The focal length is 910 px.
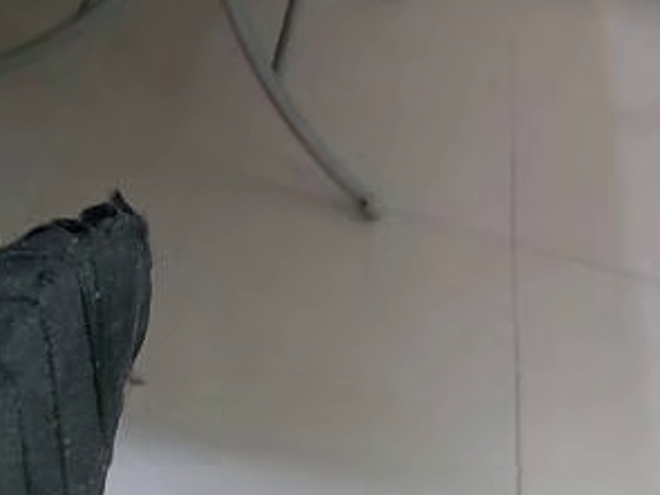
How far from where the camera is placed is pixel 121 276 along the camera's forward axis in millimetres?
97

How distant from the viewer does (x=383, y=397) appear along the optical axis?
0.953m

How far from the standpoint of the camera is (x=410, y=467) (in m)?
0.921

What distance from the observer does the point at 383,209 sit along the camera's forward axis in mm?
1102

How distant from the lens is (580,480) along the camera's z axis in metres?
0.958

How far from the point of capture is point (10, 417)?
72 millimetres

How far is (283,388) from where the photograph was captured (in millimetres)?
930

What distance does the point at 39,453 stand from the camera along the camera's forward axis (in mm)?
78
